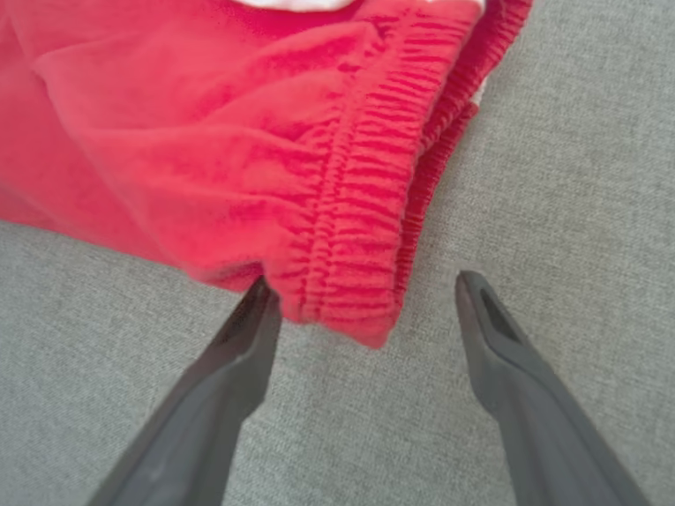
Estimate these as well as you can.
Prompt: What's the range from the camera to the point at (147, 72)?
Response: 14.5 cm

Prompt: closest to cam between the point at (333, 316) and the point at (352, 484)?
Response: The point at (333, 316)

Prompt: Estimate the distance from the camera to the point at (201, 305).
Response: 14.5 cm

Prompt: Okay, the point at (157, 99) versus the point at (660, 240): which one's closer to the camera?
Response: The point at (660, 240)

